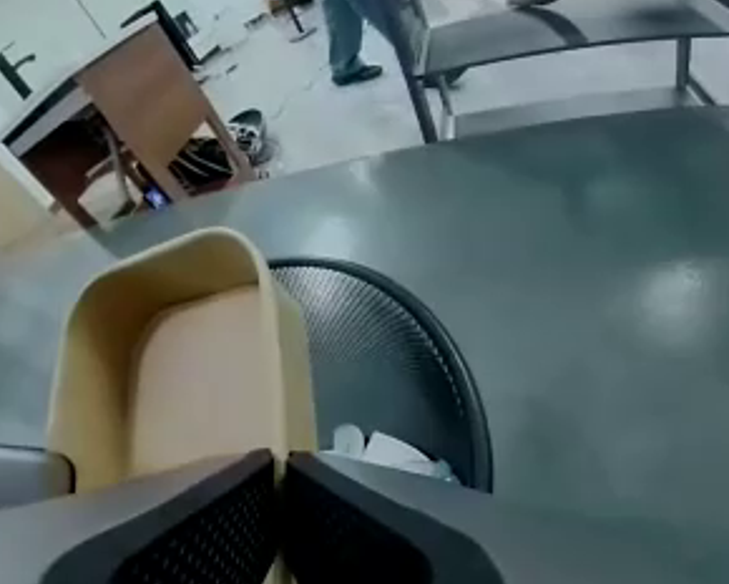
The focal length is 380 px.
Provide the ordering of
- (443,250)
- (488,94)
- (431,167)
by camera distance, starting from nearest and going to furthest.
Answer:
(443,250) < (431,167) < (488,94)

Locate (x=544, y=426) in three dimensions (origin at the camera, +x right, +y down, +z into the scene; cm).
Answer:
(19.4, 14.1, 39.2)

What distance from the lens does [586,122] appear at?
0.647 m

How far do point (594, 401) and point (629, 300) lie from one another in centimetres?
13.8

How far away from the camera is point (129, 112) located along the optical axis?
779mm

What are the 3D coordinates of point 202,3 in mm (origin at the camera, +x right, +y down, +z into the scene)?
(-2090, -4058, 4137)

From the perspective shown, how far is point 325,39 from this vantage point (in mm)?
2714

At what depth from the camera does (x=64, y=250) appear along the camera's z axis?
110.0cm

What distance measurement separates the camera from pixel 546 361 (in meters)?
0.433

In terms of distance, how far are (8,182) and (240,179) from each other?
250.1cm

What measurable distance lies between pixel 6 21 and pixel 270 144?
3053mm

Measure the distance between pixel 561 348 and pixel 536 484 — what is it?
0.155m

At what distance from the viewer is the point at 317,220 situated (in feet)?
2.306

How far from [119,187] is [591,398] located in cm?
140.5

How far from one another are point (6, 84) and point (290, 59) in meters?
2.495

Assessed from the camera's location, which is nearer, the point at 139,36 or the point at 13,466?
the point at 13,466

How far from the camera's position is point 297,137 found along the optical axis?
5.600 feet

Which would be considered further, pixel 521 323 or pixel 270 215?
pixel 270 215

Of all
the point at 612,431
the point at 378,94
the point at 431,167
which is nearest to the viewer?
the point at 612,431

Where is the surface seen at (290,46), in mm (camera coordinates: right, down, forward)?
(-577, -2169, 2929)

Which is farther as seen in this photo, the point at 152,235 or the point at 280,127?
the point at 280,127

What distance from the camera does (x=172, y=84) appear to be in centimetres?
89.8

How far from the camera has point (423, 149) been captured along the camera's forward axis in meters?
0.739
